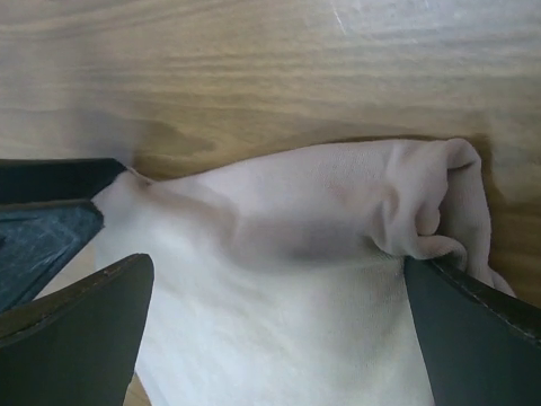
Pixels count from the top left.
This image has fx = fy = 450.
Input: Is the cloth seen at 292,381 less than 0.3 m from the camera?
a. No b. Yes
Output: b. Yes
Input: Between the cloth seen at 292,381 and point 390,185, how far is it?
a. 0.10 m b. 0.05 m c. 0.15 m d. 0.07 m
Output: a. 0.10 m
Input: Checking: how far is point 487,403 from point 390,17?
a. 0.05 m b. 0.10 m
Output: b. 0.10 m
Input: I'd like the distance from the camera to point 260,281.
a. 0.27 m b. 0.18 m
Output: b. 0.18 m
